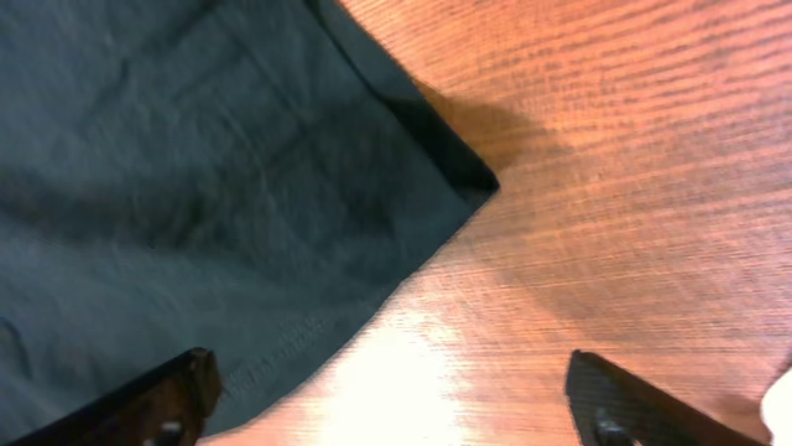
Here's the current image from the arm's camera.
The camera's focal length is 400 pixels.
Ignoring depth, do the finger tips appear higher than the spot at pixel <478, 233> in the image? No.
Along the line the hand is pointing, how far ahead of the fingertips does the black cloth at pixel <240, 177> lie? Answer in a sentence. The along-axis distance from the fingertips to the black cloth at pixel <240, 177> works out to 8.7 centimetres.
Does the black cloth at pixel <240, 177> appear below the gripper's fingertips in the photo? No.
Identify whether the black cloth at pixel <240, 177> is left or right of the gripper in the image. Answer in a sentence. To bring the tool in line with the black cloth at pixel <240, 177>, nudge it left.
